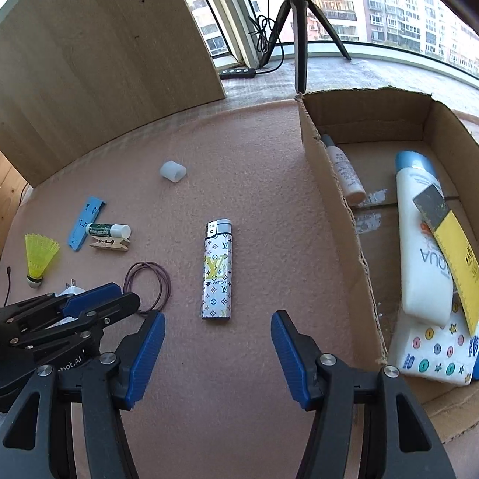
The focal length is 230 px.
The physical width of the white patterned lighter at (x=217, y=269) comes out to 1in.
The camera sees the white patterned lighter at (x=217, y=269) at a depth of 7in.
